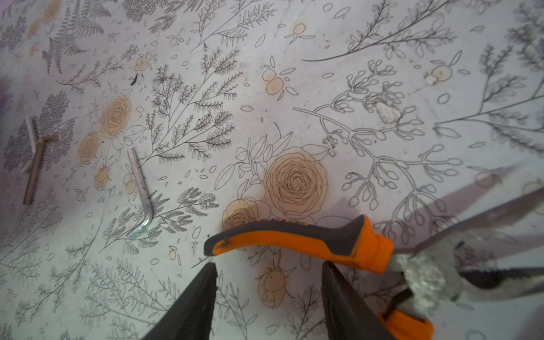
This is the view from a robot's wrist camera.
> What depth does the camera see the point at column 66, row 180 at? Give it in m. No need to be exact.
~0.19 m
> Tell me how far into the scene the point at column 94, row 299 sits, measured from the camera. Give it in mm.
~149 mm
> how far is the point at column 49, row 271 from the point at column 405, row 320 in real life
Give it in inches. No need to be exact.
~11 in
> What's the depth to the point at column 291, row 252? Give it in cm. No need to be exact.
~11 cm
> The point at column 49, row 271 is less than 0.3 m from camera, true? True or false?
True
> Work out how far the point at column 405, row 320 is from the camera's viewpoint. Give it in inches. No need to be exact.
~3 in
